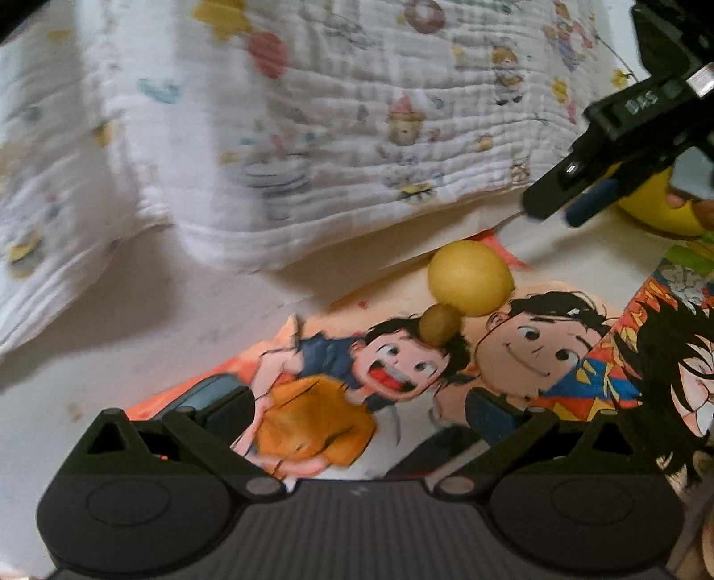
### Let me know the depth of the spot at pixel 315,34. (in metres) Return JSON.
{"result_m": 0.128}

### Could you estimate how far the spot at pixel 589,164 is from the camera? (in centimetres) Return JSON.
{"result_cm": 11.6}

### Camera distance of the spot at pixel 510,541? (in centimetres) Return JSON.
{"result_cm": 3.9}

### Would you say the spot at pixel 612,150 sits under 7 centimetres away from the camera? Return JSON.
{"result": false}

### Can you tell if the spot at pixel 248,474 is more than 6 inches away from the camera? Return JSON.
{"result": false}

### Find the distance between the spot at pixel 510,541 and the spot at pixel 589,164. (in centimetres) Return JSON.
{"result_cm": 15.4}

